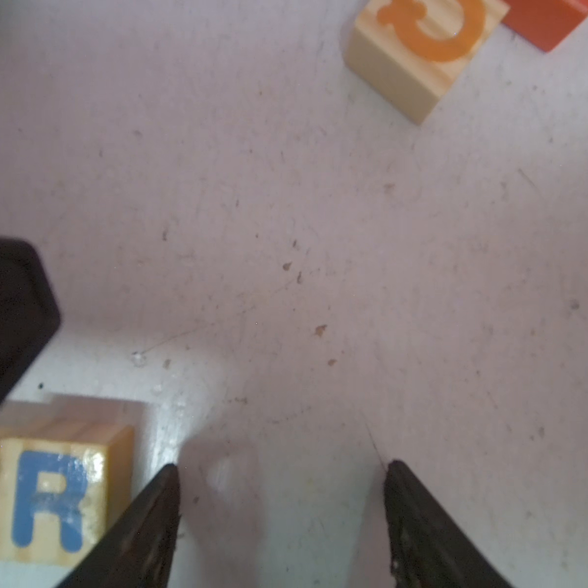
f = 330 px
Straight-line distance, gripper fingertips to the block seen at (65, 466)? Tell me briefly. The distance from the fingertips to the block seen at (65, 466) is 2.4 inches.
